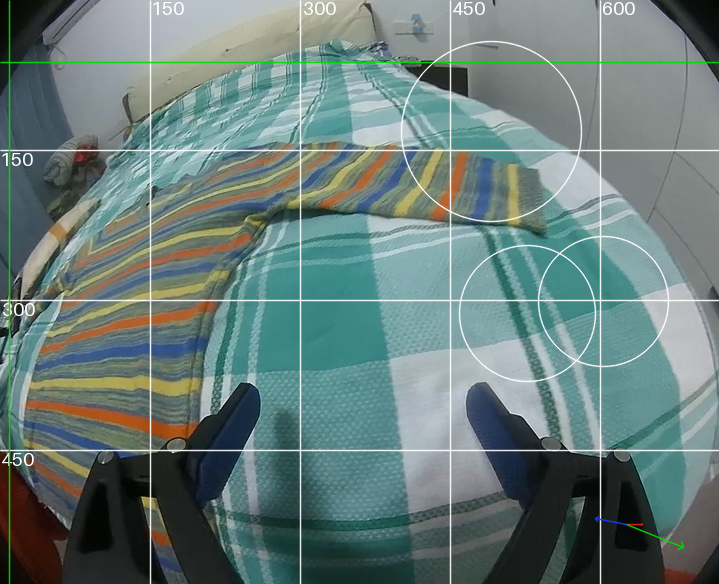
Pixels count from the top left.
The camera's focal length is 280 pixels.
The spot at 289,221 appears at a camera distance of 22.8 centimeters.
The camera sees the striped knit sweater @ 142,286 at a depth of 20.4 centimeters.
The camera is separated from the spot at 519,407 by 10.8 centimeters.
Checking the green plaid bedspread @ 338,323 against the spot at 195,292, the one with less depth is the green plaid bedspread @ 338,323.
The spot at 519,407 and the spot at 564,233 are 13.4 centimeters apart.
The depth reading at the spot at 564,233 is 16.3 centimeters.
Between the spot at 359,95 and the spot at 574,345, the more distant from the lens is the spot at 359,95.
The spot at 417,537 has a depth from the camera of 8.3 centimeters.
